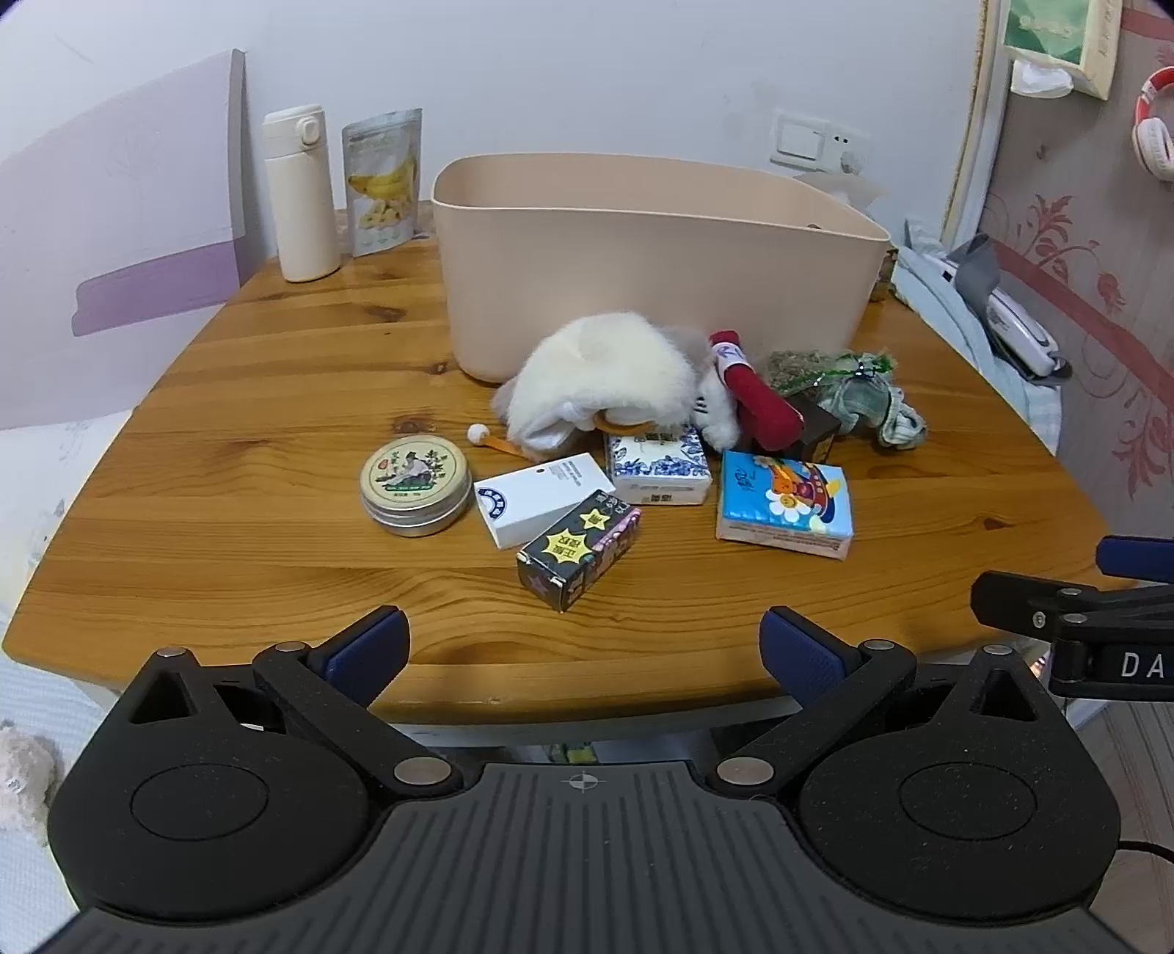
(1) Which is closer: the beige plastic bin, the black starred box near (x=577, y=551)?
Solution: The black starred box sits closer.
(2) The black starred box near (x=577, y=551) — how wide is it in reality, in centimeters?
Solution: 2.9 centimetres or so.
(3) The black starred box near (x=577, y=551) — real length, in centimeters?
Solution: Somewhere around 5.5 centimetres.
